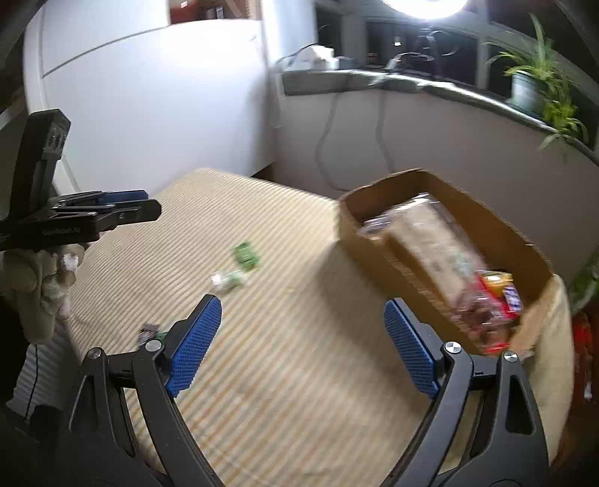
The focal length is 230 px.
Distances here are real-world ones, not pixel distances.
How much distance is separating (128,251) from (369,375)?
0.394 meters

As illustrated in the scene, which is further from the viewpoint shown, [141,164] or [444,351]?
[141,164]

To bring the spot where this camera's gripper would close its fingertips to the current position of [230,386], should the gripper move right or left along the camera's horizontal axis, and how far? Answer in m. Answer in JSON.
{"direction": "left", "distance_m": 0.065}

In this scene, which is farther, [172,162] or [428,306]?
[172,162]

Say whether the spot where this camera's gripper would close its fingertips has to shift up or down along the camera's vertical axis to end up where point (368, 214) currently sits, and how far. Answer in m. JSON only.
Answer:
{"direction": "up", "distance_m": 0.066}

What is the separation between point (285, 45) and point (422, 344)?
33.96 inches

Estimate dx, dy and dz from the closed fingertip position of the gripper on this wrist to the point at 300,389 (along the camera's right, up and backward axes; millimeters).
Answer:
(-2, -96, -38)

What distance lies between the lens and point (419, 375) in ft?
0.214

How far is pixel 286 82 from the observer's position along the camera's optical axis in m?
0.582

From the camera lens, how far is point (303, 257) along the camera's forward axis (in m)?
0.283

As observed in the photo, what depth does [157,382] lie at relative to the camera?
4.9cm

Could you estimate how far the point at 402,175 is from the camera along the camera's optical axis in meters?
0.295

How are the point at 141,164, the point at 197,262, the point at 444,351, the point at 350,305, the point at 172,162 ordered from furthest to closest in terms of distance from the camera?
1. the point at 172,162
2. the point at 141,164
3. the point at 197,262
4. the point at 350,305
5. the point at 444,351

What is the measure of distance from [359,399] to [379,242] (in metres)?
0.142

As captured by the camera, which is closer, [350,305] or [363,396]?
[363,396]

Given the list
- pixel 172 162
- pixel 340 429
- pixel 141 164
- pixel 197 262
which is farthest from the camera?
pixel 172 162

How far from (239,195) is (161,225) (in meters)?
0.153

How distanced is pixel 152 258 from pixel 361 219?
30.9 centimetres

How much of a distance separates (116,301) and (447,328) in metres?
0.384

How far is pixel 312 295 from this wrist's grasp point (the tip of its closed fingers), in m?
0.118

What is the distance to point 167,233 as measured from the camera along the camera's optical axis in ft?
1.114

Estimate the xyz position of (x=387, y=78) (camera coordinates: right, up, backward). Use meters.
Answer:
(0.206, 0.376, -0.430)

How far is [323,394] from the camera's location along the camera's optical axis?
163 millimetres

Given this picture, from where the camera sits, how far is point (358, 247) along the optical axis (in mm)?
240

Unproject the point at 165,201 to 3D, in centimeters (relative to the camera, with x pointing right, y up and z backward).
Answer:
(-28.3, 7.3, -41.8)

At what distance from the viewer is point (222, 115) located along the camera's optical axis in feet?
1.790

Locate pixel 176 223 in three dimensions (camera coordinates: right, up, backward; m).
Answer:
(-0.217, 0.023, -0.360)
